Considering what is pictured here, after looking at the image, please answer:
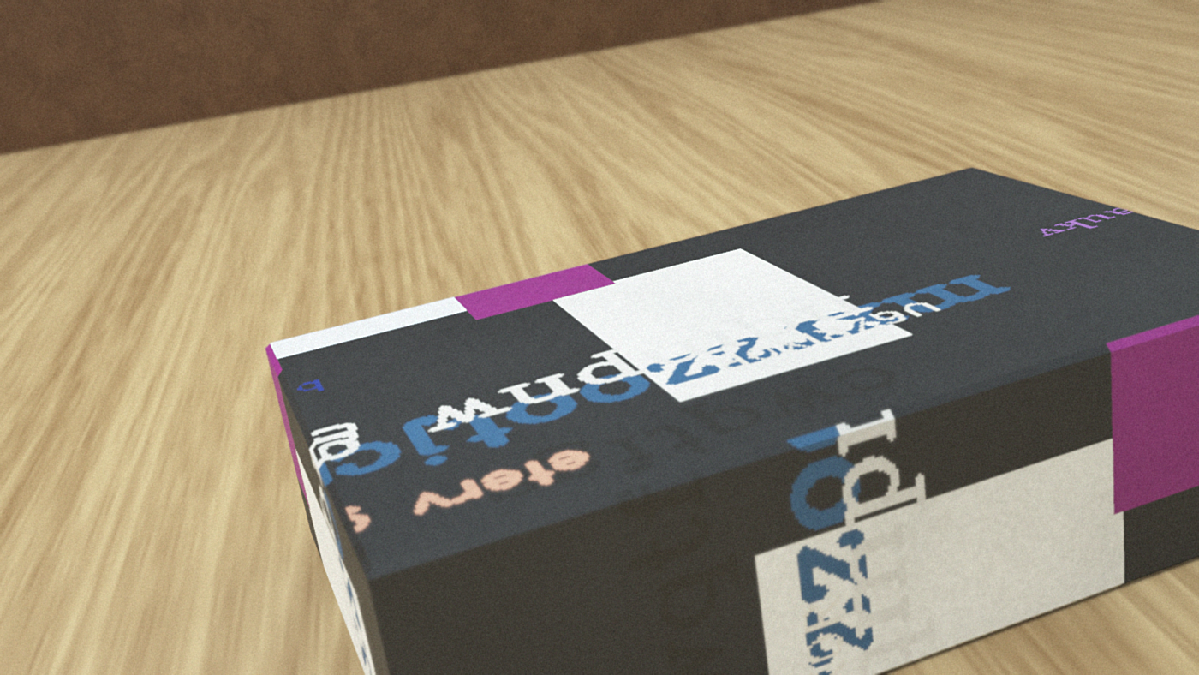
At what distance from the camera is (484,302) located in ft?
0.64

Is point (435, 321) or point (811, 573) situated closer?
point (811, 573)

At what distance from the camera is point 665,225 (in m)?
0.34

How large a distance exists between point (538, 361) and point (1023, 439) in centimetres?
5.9

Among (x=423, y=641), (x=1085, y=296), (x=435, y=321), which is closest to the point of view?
(x=423, y=641)

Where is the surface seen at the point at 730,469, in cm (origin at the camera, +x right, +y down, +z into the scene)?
(1.3, 1.3, 13.6)

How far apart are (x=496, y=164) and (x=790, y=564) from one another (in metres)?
0.30

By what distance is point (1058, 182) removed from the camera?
0.32 metres

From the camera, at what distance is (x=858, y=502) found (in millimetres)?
143

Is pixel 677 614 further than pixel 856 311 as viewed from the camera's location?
No

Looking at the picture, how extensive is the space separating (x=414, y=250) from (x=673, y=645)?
222mm

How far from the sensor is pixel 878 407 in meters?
0.14

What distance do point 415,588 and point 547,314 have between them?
0.07 meters

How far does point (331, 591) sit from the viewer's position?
188 millimetres

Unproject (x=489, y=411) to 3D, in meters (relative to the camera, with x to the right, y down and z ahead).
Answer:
(-0.013, 0.009, 0.157)

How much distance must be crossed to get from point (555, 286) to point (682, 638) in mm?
71

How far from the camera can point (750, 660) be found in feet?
0.47

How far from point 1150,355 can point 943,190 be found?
2.72 inches

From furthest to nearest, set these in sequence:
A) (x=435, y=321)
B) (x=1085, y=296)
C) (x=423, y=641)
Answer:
1. (x=435, y=321)
2. (x=1085, y=296)
3. (x=423, y=641)

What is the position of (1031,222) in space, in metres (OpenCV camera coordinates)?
(0.062, -0.016, 0.194)

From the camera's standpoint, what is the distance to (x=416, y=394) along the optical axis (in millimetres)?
166

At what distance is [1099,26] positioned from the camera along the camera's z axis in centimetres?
50.1

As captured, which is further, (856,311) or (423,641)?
(856,311)
